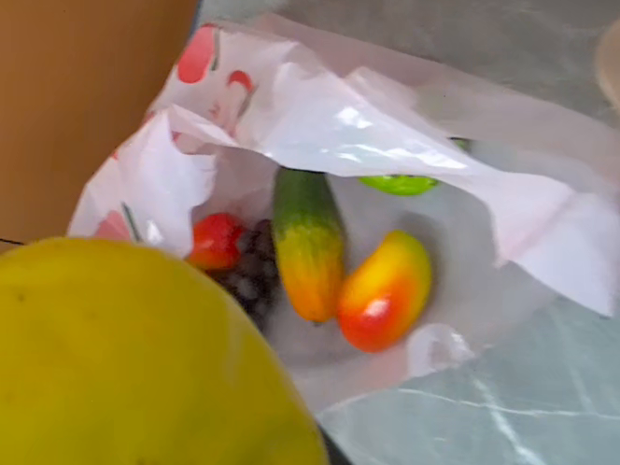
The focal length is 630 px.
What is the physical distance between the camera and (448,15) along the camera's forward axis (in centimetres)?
53.2

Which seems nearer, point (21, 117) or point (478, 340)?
point (478, 340)

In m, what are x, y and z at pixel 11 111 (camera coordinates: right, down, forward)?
(-0.340, -0.124, 0.680)

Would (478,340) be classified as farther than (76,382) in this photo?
Yes

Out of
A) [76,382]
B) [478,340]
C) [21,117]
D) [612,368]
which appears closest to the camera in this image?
[76,382]

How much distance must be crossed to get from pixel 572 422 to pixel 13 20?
590 mm

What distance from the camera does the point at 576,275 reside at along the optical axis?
12.68 inches

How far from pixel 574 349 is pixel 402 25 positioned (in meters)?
0.24

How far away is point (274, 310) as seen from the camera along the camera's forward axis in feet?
1.97

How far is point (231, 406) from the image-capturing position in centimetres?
8.0

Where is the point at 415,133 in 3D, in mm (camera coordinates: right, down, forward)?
(42, -41, 304)

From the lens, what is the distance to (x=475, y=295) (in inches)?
19.25

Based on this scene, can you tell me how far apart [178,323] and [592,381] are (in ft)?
1.33

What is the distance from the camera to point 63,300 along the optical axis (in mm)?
73

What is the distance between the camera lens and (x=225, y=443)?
0.08 metres

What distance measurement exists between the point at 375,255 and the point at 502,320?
3.05 inches

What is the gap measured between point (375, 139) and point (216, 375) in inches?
9.62

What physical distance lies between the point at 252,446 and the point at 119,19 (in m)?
0.75

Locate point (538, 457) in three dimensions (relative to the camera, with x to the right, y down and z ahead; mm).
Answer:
(114, 112, 462)

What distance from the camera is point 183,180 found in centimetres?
44.9

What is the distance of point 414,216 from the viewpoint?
0.53 meters

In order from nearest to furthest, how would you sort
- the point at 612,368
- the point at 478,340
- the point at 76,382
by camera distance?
the point at 76,382, the point at 612,368, the point at 478,340
